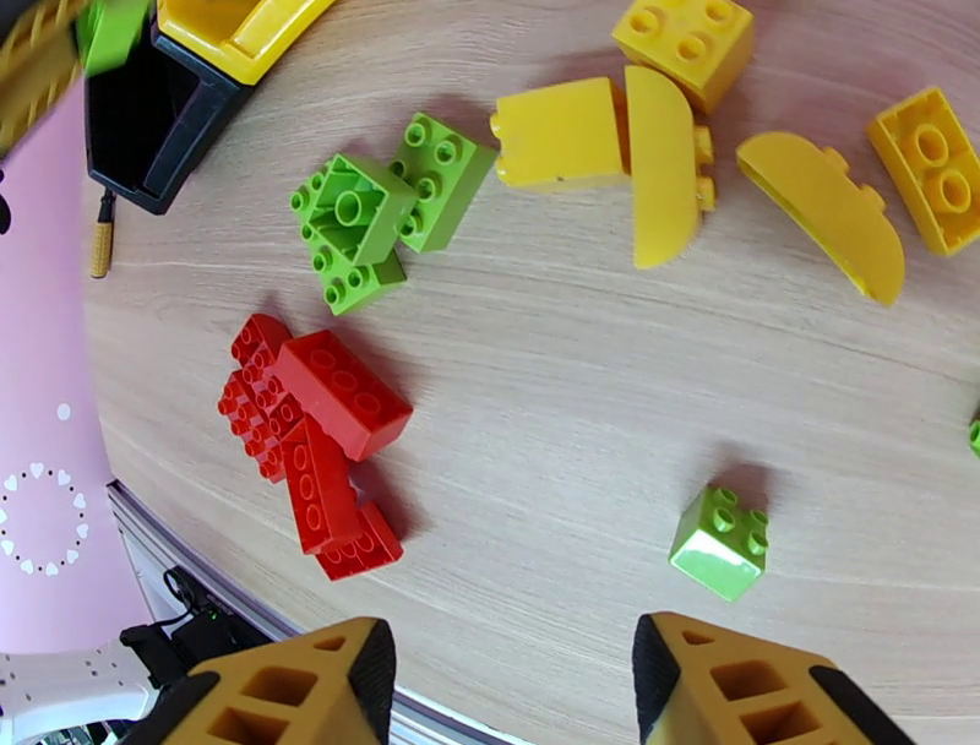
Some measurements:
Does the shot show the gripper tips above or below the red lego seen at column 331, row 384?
below
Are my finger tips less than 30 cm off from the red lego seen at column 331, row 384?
yes
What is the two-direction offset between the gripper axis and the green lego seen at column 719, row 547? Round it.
7 cm right, then 3 cm down
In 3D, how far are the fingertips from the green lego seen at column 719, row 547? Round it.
10 cm
